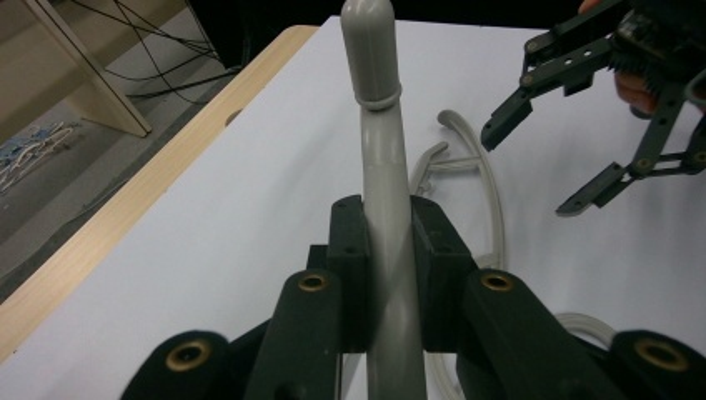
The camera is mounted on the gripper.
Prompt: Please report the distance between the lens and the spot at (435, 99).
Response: Looks like 42.8 cm.

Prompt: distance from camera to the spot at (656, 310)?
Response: Looks like 25.5 cm.

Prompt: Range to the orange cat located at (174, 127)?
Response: I can't see the orange cat here.

